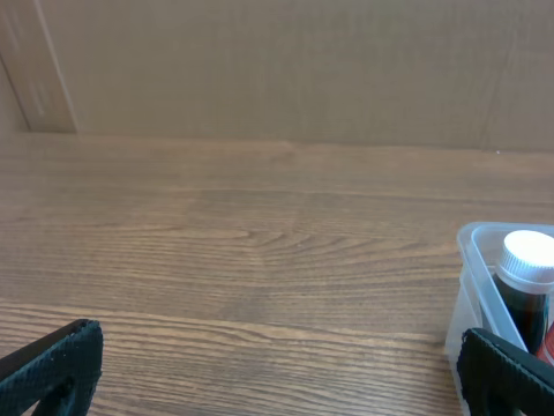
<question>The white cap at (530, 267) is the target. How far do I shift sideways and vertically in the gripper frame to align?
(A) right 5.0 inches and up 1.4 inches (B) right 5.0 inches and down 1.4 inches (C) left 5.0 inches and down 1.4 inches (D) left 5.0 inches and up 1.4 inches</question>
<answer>(B)</answer>
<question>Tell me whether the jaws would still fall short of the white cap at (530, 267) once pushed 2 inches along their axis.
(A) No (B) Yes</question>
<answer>(B)</answer>
